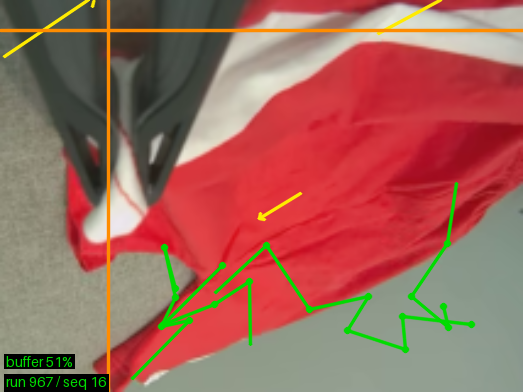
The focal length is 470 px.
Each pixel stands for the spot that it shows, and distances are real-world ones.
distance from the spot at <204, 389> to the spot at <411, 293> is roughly 37.0 centimeters
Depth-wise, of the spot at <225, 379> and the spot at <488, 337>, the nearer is the spot at <225, 379>.
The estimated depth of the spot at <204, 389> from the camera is 58.5 centimeters.
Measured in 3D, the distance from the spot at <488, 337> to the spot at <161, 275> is 65.9 centimeters.
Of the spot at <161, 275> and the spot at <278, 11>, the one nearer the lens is the spot at <278, 11>.
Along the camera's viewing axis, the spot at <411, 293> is 78.4 centimeters out.
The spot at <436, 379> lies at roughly 67.9 centimeters from the camera.
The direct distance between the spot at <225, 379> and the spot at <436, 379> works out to 28.7 centimeters.
